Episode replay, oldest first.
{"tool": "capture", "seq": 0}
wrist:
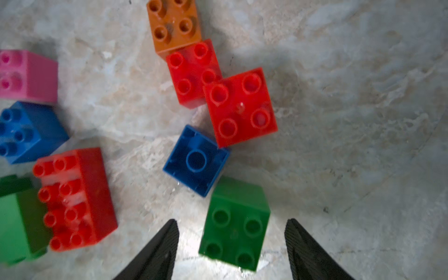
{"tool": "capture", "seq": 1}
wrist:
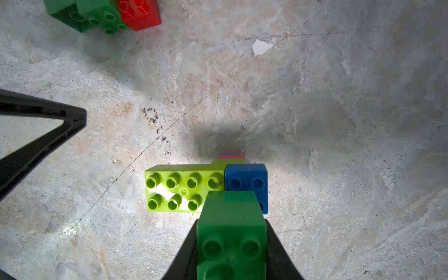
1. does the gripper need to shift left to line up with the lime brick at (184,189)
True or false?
true
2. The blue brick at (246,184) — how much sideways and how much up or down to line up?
Shift it 1.3 cm to the right and 0.6 cm up.
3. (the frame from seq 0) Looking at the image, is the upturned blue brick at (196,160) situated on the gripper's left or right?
Left.
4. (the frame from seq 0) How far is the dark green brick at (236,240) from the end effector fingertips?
I estimate 1.7 cm.
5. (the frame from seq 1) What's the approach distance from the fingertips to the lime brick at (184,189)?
3.3 cm.
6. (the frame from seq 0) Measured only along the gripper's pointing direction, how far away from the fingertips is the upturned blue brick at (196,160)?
The upturned blue brick at (196,160) is 2.3 cm ahead.
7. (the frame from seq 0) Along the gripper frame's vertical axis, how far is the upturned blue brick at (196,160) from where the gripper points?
Target offset 3.0 cm up.
